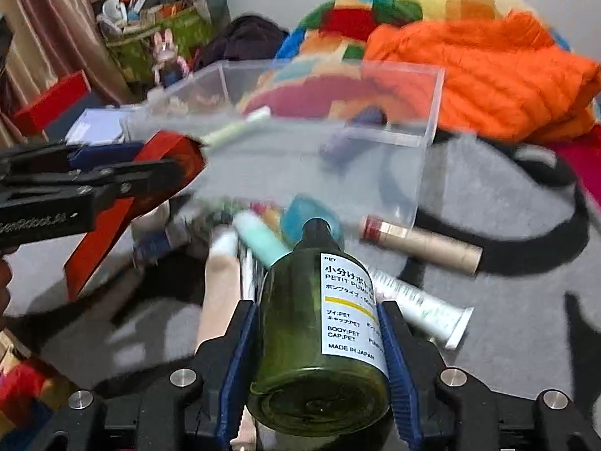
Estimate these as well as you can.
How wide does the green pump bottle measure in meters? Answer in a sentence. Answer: Side to side, the width of the green pump bottle is about 0.036 m.
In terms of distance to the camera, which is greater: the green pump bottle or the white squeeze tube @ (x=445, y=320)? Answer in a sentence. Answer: Comparing the green pump bottle with the white squeeze tube @ (x=445, y=320), the object at greater depth is the white squeeze tube.
